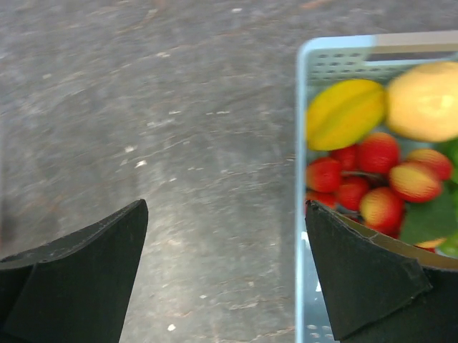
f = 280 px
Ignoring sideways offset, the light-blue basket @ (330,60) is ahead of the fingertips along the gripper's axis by 17.2 cm.
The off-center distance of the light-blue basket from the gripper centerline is 10.1 cm to the right.
